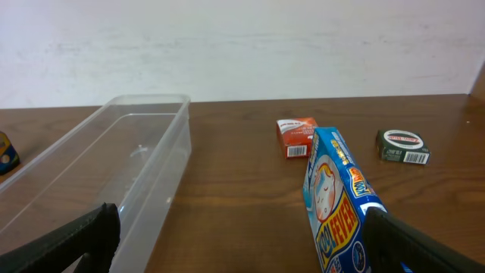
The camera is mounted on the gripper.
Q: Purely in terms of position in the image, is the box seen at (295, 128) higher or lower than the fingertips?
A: higher
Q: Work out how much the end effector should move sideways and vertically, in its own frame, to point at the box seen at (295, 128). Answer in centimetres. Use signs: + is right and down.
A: (+9.3, +9.3)
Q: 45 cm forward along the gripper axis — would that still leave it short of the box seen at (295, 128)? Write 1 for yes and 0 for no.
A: 0
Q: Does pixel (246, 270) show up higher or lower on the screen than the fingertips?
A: lower
